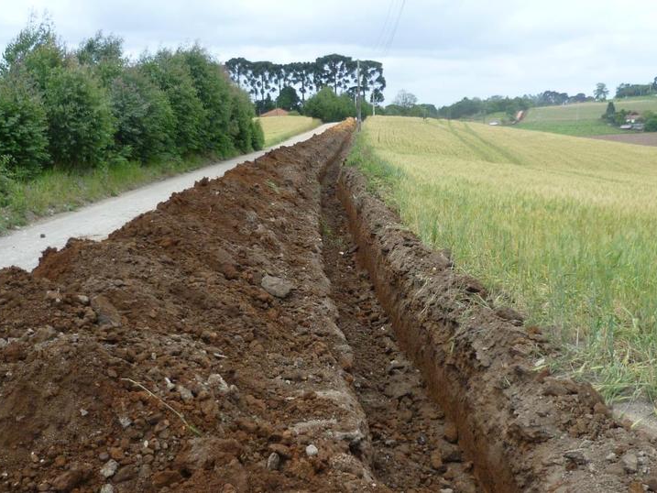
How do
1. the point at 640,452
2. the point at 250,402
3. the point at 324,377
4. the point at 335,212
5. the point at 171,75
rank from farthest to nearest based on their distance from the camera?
the point at 171,75
the point at 335,212
the point at 324,377
the point at 250,402
the point at 640,452

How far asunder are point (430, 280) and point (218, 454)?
3.45 meters

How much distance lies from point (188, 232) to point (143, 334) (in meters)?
2.84

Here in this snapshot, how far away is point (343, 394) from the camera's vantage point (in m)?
4.42

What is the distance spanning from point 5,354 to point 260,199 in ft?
23.6

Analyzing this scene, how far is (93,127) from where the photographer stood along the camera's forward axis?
1630 centimetres

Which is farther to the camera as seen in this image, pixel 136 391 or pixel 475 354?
pixel 475 354

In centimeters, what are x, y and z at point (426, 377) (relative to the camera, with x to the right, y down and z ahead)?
(84, 112, 570)

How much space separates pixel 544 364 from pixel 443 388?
1.27 metres

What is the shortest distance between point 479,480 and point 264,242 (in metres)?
4.42

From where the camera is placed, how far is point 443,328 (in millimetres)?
5404

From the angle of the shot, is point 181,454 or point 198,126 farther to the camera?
point 198,126

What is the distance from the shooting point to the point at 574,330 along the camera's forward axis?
14.5 feet

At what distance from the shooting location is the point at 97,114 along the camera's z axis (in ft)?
54.3

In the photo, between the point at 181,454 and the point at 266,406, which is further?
the point at 266,406

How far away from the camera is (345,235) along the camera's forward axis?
39.7ft

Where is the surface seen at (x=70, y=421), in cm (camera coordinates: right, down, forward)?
(-122, 82, 318)

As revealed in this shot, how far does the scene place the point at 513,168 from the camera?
28690 mm

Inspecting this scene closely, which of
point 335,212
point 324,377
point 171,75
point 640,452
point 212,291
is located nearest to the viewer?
point 640,452

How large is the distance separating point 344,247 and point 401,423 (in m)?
6.18

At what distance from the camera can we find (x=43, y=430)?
10.3ft

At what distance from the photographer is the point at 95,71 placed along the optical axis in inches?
791

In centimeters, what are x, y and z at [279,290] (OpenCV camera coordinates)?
(-47, 42, 640)
